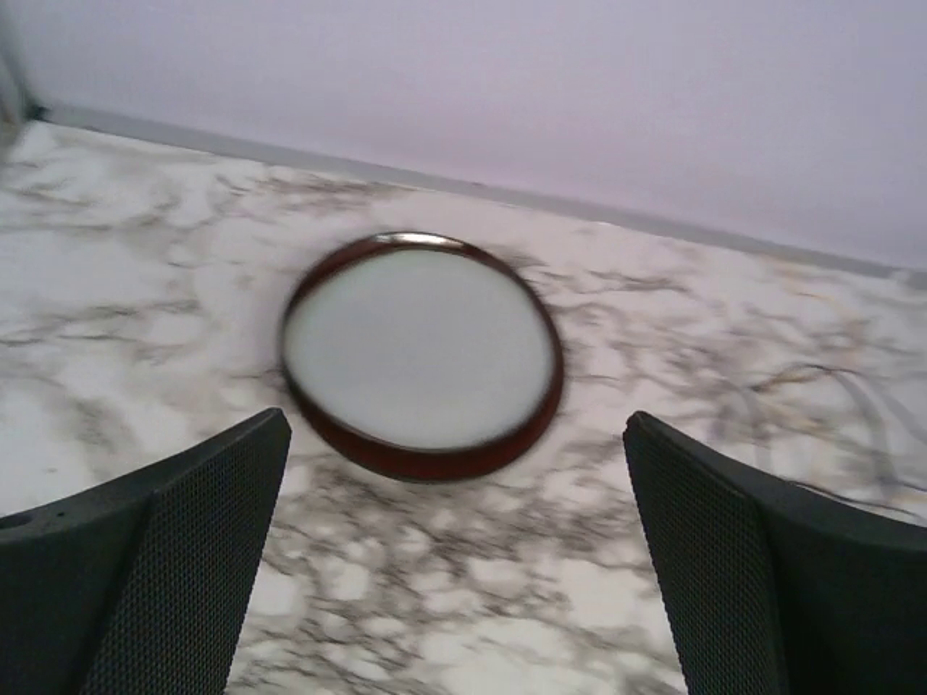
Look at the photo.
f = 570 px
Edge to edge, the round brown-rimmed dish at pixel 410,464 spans 198 mm.
